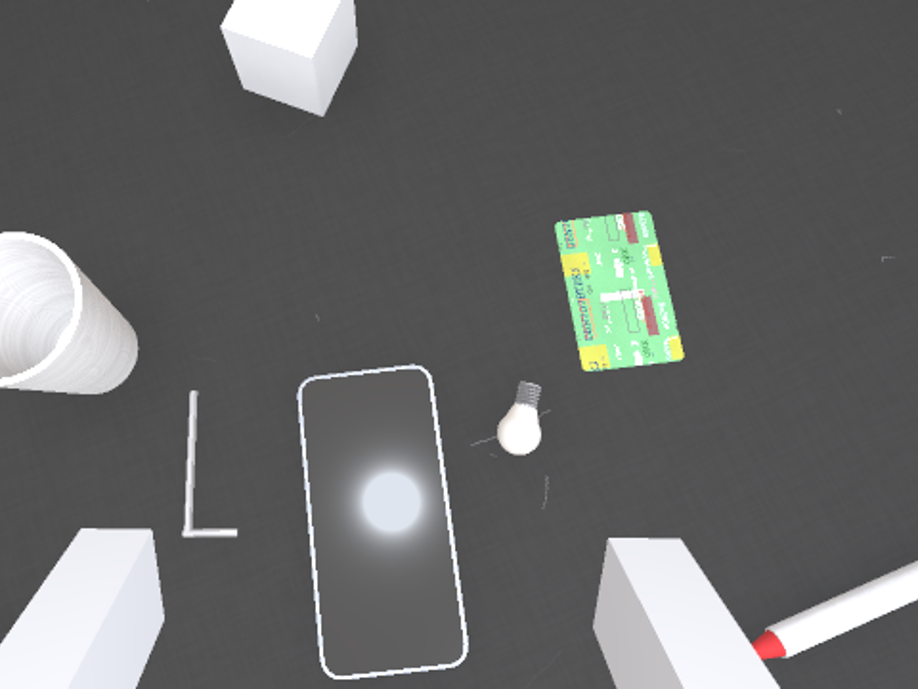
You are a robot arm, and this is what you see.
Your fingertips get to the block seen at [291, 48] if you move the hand 48 mm left, 101 mm up and 274 mm forward.
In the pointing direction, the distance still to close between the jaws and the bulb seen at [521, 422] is 192 mm.
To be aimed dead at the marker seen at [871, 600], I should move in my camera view down.
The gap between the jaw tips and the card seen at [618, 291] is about 281 mm.
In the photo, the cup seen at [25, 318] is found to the left of the gripper.
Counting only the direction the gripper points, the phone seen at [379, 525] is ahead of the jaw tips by 175 mm.
